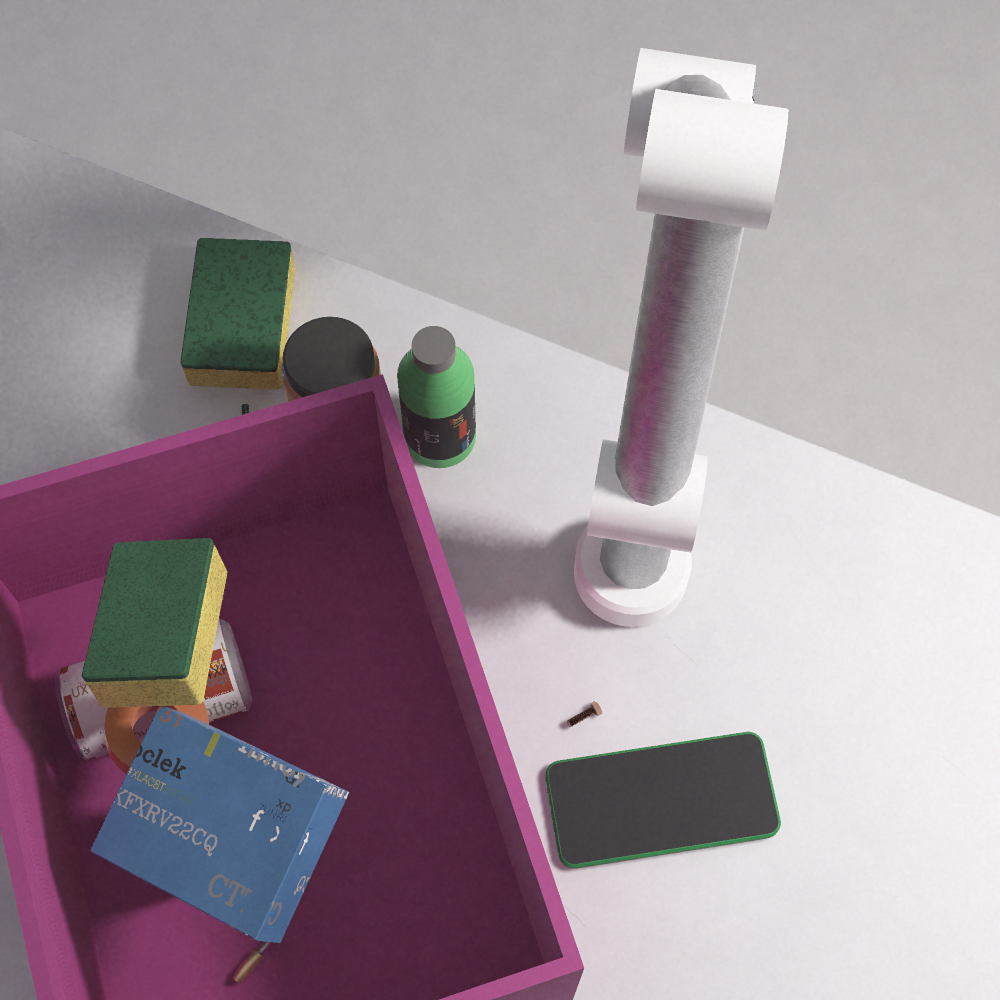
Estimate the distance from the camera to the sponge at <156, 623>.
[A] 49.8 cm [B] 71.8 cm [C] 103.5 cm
[C] 103.5 cm
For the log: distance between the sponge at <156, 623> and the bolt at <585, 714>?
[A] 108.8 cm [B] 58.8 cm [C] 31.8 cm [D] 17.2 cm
[C] 31.8 cm
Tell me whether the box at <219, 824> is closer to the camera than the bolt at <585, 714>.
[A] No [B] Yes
[B] Yes
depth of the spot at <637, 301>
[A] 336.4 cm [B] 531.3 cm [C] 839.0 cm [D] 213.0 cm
[D] 213.0 cm
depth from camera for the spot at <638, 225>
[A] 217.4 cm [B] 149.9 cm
[A] 217.4 cm
